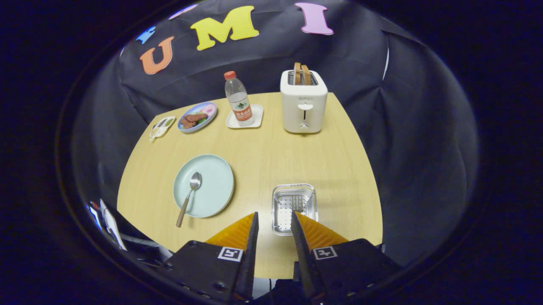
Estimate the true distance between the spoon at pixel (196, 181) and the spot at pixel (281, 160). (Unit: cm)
26.1
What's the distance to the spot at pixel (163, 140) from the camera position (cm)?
49.3
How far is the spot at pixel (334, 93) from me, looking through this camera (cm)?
64.7
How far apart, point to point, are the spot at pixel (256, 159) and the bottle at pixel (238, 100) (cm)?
20.9
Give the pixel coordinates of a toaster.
(303, 106)
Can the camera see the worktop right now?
yes
